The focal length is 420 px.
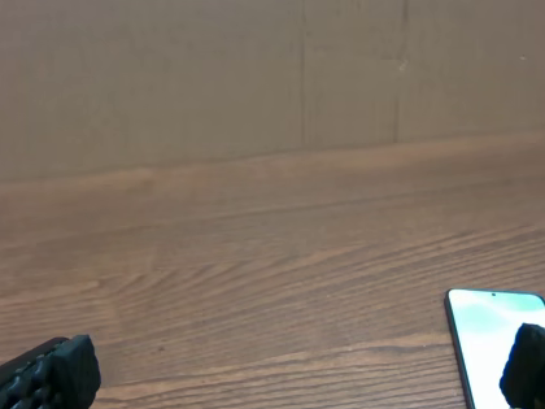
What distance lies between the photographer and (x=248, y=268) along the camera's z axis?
1.289 ft

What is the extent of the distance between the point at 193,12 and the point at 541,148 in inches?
20.56

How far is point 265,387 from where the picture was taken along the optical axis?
280mm

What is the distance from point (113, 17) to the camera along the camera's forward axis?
52.0cm

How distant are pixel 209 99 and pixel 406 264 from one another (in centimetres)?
34.8

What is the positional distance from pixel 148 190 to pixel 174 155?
8.6cm

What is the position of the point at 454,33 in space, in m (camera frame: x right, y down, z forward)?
(0.259, -0.243, 0.591)

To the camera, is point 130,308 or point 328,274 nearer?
point 130,308

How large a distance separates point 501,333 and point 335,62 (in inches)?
16.37

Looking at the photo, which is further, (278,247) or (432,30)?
(432,30)

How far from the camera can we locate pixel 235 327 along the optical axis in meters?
0.328

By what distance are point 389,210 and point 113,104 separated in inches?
14.98

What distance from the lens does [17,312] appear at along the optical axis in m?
0.356

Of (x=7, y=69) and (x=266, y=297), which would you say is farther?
(x=7, y=69)

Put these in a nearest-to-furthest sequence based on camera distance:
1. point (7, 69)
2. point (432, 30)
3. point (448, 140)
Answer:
point (7, 69) < point (432, 30) < point (448, 140)

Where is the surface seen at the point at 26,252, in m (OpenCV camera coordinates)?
(-0.249, 0.049, 0.432)

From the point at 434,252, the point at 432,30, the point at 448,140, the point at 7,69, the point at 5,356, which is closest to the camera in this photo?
the point at 5,356

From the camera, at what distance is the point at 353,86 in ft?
1.978

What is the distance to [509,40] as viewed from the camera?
60.8cm

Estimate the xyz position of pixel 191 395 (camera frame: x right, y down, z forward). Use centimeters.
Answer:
(-5.3, 12.7, 27.8)

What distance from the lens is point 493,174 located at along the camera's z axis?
53.5cm

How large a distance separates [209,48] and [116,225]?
0.839 feet

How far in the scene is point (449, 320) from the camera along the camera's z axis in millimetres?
323
